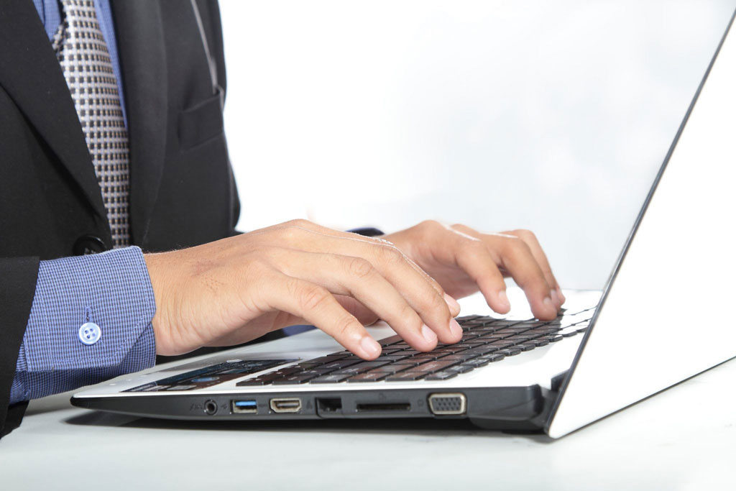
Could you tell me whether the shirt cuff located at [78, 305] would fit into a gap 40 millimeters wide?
no
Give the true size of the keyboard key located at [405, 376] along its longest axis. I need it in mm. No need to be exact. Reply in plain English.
It's about 19 millimeters long.
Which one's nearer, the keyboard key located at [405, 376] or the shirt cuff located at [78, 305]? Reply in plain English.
Going with the keyboard key.
